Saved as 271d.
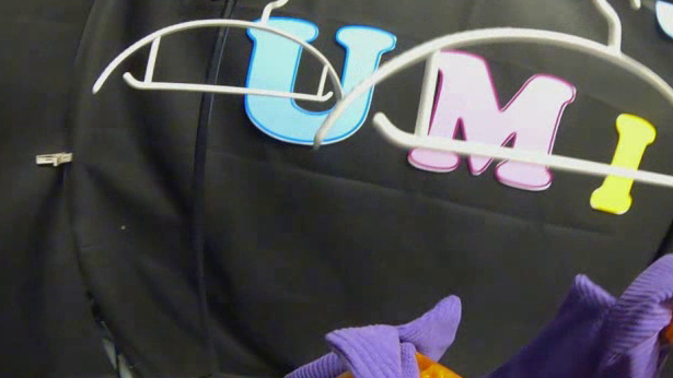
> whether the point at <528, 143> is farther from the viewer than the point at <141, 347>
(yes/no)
no
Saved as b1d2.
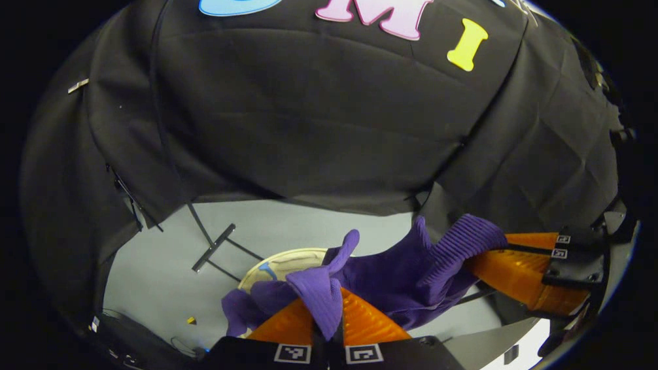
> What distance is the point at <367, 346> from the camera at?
6.2 cm
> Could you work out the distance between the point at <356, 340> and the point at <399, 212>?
94.7 cm
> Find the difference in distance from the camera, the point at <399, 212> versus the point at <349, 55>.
48.1 cm
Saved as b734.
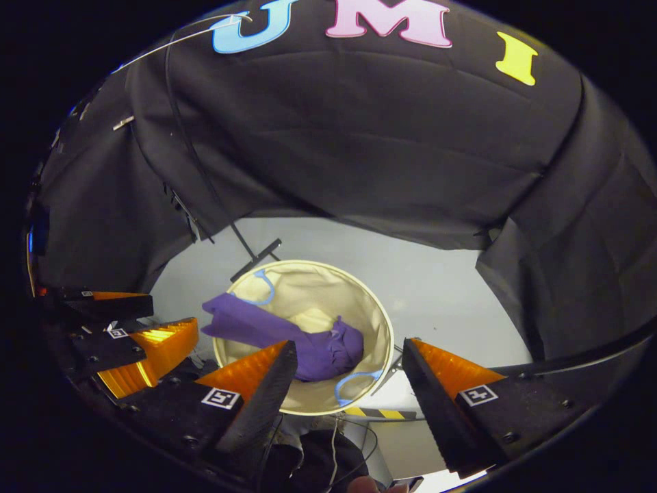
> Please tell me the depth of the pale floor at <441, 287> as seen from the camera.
79.0 cm
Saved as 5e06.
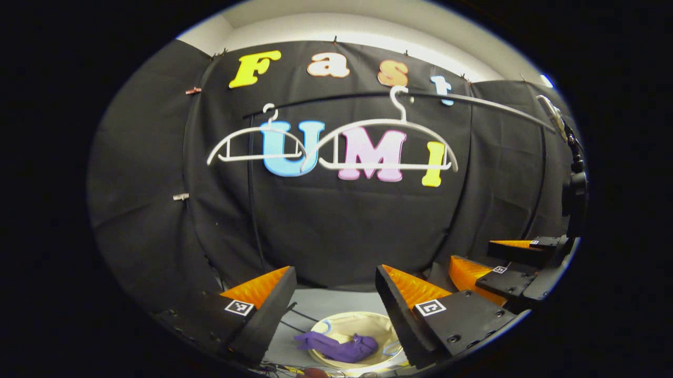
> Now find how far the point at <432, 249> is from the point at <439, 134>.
89.1 cm
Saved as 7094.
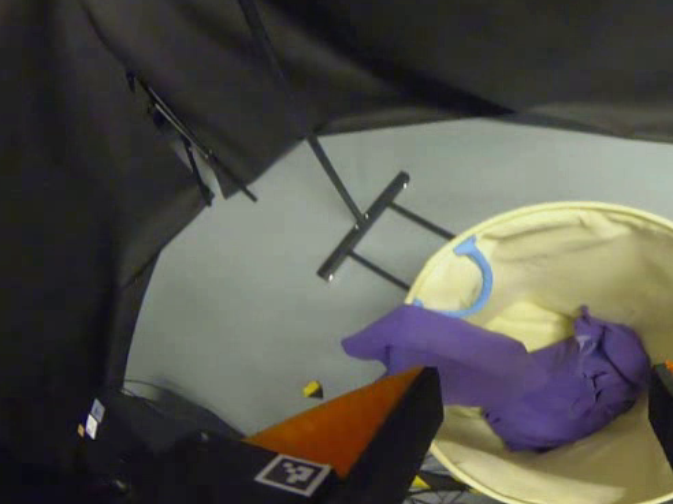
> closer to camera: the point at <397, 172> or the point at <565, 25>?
the point at <565, 25>
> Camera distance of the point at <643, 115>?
60.1 cm
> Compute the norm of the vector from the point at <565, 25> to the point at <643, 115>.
26.4 cm
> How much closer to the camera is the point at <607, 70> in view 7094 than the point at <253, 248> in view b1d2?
22.4 cm
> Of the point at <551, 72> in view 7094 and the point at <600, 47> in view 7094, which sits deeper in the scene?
the point at <551, 72> in view 7094
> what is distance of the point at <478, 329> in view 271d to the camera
82.6 cm
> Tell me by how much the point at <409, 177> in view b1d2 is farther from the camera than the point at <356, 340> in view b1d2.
79.7 cm
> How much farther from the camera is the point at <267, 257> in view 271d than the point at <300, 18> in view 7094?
12.7 cm
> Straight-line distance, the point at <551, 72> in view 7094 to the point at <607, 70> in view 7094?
10.1 cm
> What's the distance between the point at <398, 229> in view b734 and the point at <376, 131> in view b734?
49.2 cm
